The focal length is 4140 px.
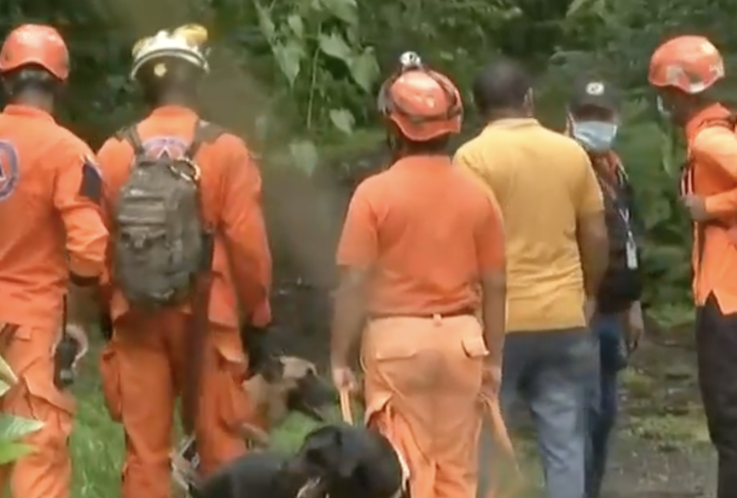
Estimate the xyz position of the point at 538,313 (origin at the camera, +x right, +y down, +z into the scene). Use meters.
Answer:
(0.63, 0.24, 15.16)

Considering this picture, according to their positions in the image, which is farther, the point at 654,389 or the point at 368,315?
the point at 654,389

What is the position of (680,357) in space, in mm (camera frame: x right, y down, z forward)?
(2132, 739, 28257)

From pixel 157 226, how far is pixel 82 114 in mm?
13558

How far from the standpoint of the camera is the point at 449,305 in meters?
13.5

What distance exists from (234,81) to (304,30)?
22.5 inches

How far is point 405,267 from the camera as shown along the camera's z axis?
44.0 ft

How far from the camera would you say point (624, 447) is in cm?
2267

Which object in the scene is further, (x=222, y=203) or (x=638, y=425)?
(x=638, y=425)

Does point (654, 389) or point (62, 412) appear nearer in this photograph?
point (62, 412)

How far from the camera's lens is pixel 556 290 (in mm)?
15177

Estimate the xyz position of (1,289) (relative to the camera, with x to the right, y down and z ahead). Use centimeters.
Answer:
(-122, 13, 1379)

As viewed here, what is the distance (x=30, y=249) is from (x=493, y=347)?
1.58m

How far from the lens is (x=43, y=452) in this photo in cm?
1377

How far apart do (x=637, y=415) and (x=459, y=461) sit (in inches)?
435

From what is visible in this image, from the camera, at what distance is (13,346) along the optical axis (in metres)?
13.7

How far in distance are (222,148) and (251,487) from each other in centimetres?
131

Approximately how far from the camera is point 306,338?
27.9 meters

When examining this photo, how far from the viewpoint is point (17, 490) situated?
13.8m

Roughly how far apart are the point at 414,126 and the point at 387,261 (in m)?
0.47

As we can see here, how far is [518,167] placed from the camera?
1505 centimetres
